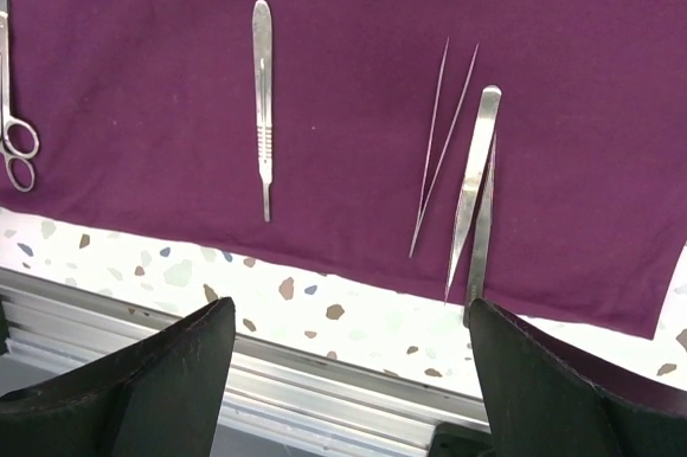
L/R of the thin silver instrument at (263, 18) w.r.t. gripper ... Left
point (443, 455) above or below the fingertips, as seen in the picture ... Below
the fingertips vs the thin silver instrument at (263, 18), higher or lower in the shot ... Lower
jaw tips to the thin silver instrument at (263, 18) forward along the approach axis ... 19.0 centimeters
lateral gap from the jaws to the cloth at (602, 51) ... 12.6 centimeters right
